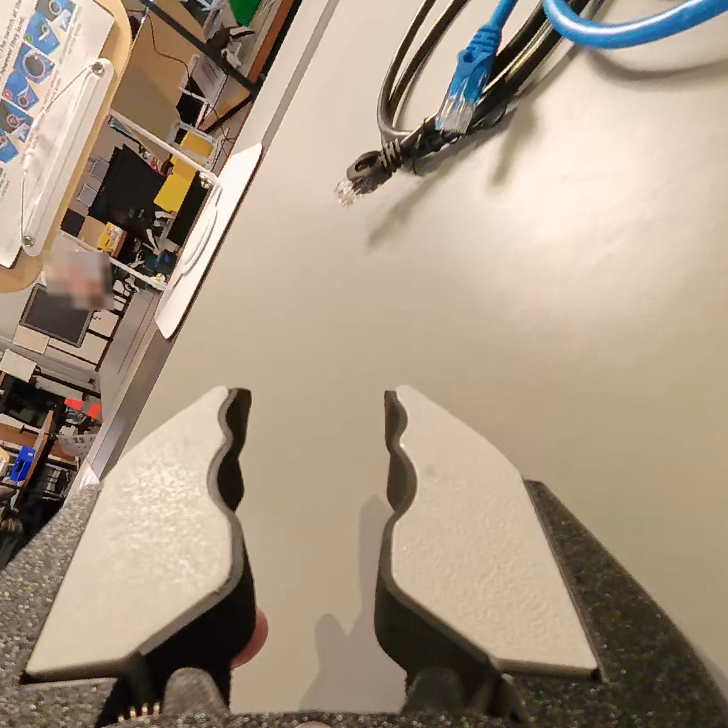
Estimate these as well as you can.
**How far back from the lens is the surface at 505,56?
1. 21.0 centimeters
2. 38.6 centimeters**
1

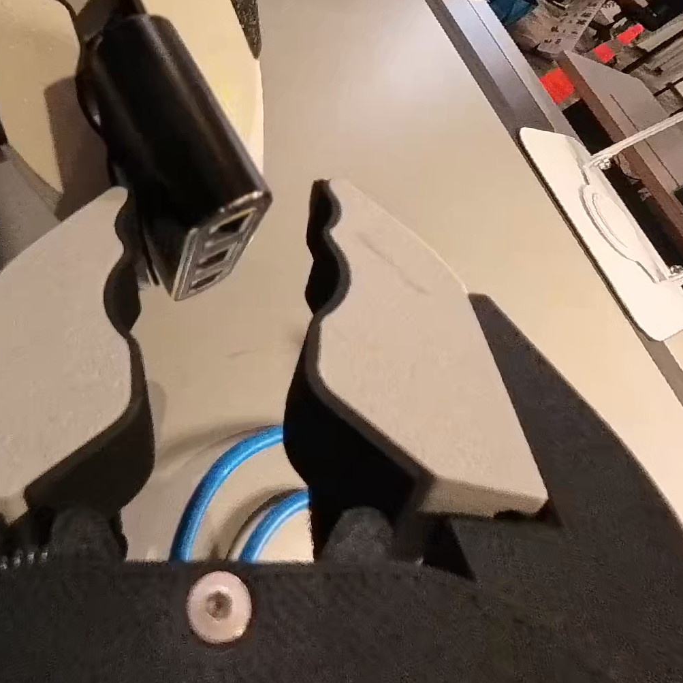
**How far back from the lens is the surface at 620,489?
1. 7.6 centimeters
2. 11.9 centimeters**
1

